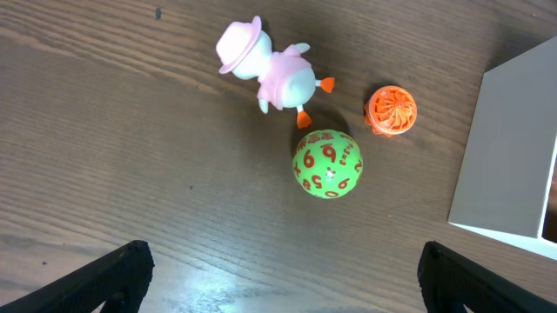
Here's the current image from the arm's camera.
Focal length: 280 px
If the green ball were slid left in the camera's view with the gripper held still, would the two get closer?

Yes.

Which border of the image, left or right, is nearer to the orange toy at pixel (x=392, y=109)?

Right.

